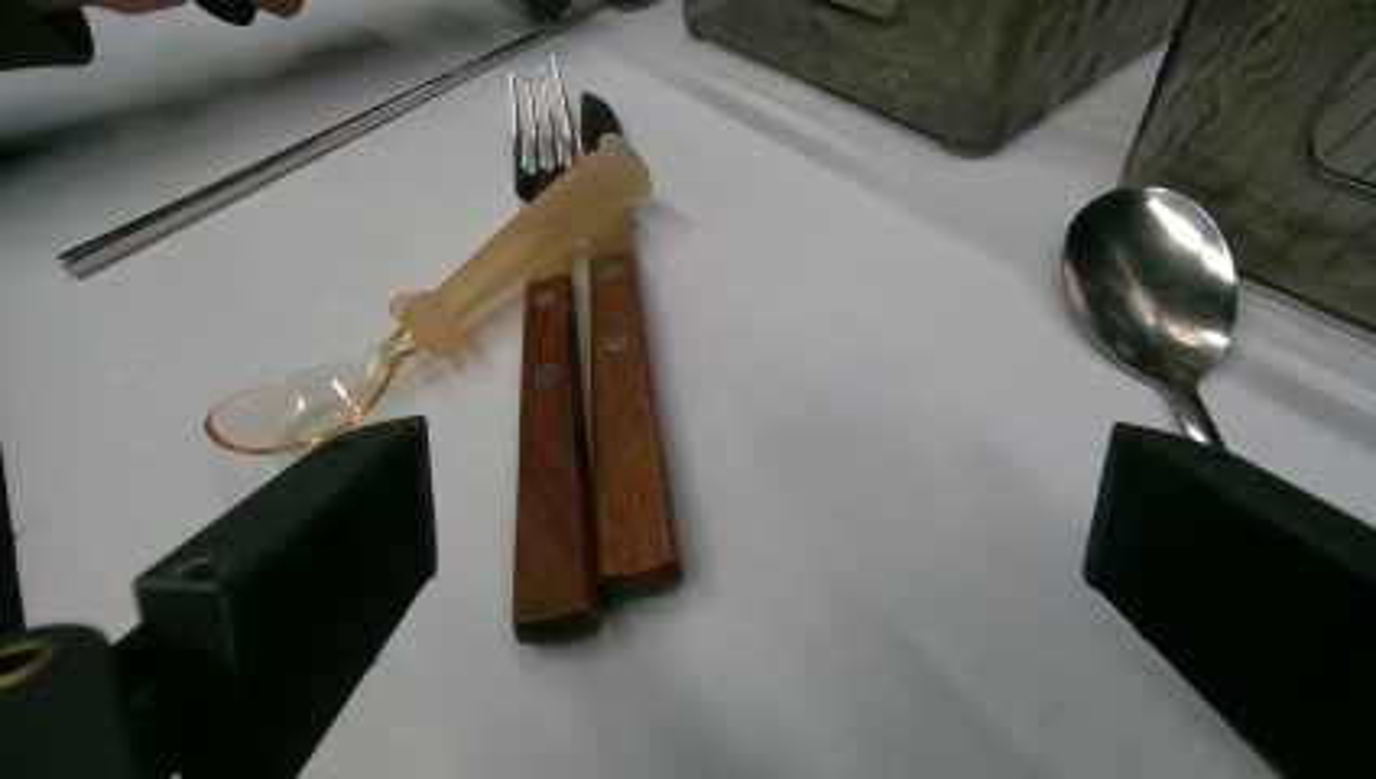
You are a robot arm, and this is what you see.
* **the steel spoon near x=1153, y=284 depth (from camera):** 15.8cm.
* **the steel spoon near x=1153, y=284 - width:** 4.4cm.
